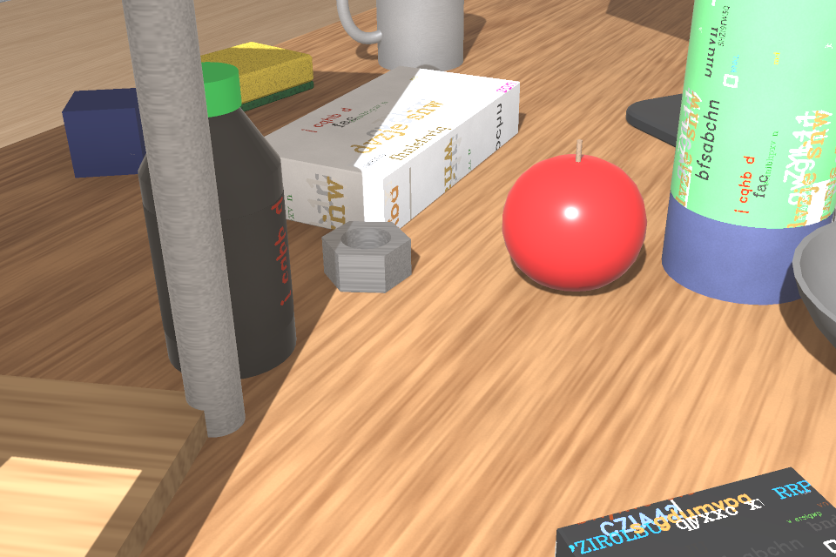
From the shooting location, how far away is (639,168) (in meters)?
0.589

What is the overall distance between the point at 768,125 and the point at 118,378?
29.6 cm

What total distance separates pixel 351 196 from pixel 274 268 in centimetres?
12.9

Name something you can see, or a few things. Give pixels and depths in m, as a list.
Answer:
- block (104, 132): 0.575 m
- nut (367, 263): 0.443 m

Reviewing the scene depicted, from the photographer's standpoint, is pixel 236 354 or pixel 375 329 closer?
pixel 236 354

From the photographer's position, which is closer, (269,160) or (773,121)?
(269,160)

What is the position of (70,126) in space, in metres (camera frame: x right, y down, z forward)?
(-0.214, -0.094, 0.570)

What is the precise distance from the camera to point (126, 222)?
52.6 centimetres

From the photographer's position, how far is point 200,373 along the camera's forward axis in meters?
0.340

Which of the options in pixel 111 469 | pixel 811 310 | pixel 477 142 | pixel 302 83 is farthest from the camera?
pixel 302 83

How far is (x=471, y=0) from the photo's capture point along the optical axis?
1035 millimetres

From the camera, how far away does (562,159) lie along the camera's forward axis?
43.3 centimetres

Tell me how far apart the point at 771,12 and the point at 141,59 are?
0.249 m

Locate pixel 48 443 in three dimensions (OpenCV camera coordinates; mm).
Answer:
(-132, 59, 332)

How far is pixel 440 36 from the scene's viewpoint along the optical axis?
30.40 inches

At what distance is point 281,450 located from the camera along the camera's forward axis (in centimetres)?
34.6

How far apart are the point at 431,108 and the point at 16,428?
13.01 inches

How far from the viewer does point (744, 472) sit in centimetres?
33.3
